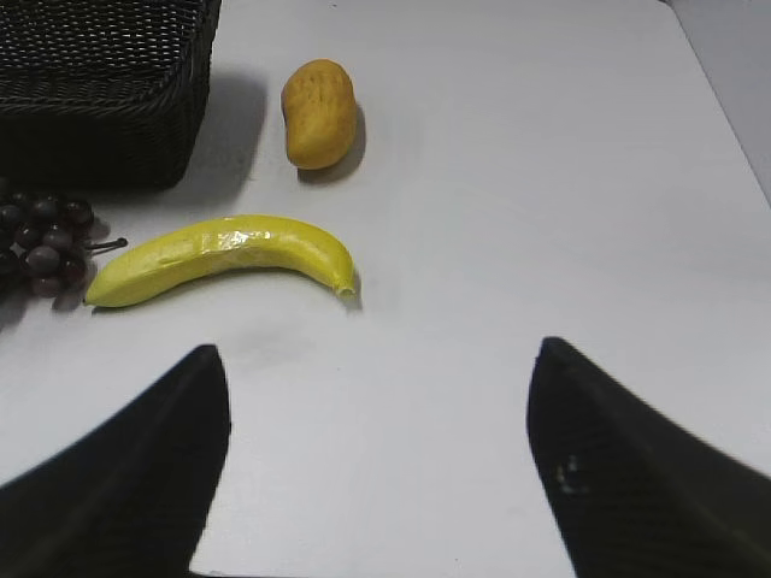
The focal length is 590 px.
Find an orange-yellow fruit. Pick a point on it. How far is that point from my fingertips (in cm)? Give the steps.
Where the fingertips would meet: at (382, 391), depth: about 12.1 cm
Orange-yellow fruit: at (318, 112), depth: about 42.7 cm
Forward = object depth - fingertip depth = 42.7 - 12.1 = 30.6 cm
Right of the fingertips: about -4.9 cm
Down from the fingertips: about -13.7 cm
Total distance = sqrt(forward^2 + right^2 + down^2) = sqrt(30.6^2 + (-4.9)^2 + (-13.7)^2) = 33.9 cm
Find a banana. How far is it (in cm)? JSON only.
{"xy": [222, 255], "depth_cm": 37.4}
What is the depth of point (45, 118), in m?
0.378
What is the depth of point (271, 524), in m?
0.303
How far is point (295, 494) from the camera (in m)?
0.310
